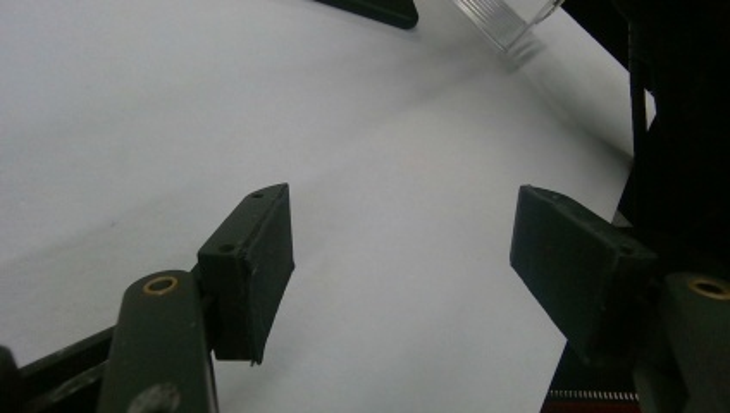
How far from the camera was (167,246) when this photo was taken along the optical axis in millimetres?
144

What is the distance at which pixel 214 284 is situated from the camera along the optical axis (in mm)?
69

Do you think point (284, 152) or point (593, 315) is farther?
point (284, 152)

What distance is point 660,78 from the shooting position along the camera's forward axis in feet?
0.975

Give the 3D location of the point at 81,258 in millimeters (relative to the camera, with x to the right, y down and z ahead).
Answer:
(-99, 18, 130)

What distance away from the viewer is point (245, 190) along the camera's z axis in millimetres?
170

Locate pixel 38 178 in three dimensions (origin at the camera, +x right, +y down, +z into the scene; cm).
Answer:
(-12.0, -1.1, 13.6)

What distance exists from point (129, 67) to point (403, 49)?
0.609 feet

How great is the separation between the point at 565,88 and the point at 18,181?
42.5 cm

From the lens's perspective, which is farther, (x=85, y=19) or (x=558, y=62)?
(x=558, y=62)

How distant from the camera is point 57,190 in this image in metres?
0.137

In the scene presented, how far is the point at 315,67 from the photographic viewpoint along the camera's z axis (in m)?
0.230

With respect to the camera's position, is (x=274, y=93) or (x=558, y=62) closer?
(x=274, y=93)

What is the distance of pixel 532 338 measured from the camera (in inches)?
8.08

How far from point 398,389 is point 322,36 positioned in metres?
0.215

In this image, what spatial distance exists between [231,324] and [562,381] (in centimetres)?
20.9

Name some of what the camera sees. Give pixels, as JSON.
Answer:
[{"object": "clear holder", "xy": [508, 18]}]

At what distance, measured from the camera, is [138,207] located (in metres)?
0.146
